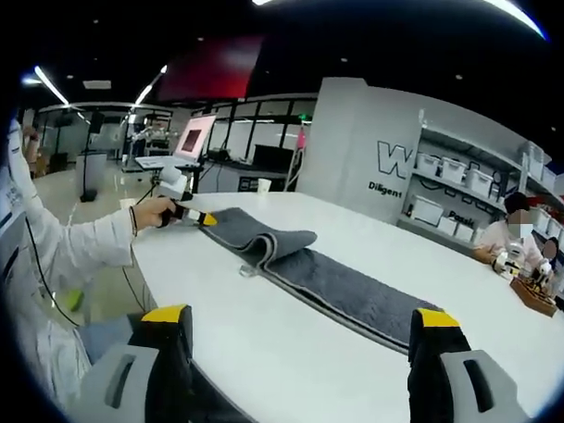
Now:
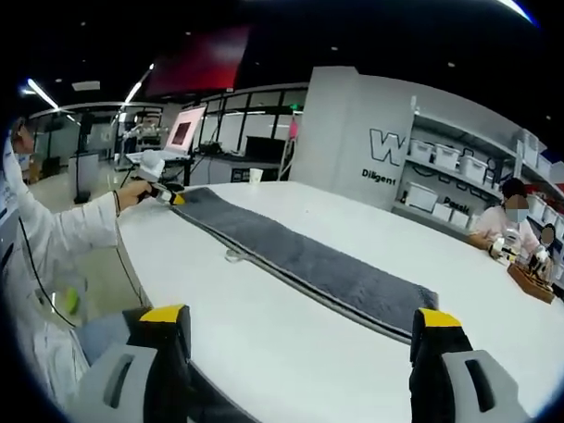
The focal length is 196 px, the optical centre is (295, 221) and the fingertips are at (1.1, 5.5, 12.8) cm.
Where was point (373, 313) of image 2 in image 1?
[384, 330]
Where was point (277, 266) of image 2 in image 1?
[291, 282]
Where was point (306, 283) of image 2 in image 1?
[320, 300]
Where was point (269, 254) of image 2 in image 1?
[283, 269]
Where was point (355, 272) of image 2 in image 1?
[365, 289]
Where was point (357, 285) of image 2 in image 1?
[369, 302]
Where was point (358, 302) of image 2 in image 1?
[370, 319]
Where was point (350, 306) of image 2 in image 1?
[362, 323]
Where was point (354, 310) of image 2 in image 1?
[365, 326]
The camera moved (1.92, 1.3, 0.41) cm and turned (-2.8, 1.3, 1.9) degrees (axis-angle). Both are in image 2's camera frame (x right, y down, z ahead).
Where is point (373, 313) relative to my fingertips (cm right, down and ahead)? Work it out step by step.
Same point in image 1: (384, 330)
Lens distortion: too large to triangulate
Estimated depth ≈ 26.1 cm
Right of the camera ≈ 12.0 cm
Down from the camera ≈ 14.3 cm
Offset = (right, down, depth) - fingertips = (12.0, 14.3, 26.1) - (1.1, 5.5, 12.8) = (10.9, 8.8, 13.3) cm
Between the fingers? no
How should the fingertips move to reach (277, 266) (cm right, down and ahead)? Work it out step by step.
Same point in image 1: (291, 282)
Lens distortion: too large to triangulate
Estimated depth ≈ 34.2 cm
Right of the camera ≈ -3.2 cm
Down from the camera ≈ 8.0 cm
Offset = (right, down, depth) - fingertips = (-3.2, 8.0, 34.2) - (1.1, 5.5, 12.8) = (-4.3, 2.5, 21.4) cm
Between the fingers? no
